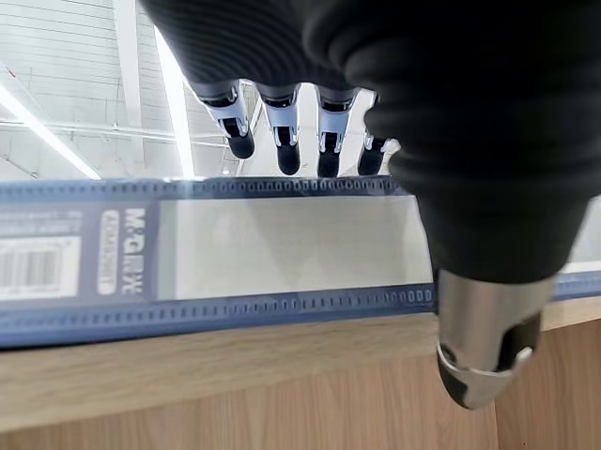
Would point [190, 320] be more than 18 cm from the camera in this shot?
No.
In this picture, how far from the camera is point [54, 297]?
About 9.3 cm.
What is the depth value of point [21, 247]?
About 9.8 cm.
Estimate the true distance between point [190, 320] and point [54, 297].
About 4.2 cm.
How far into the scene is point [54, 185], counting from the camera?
About 10.9 cm.
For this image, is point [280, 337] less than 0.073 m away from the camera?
No.
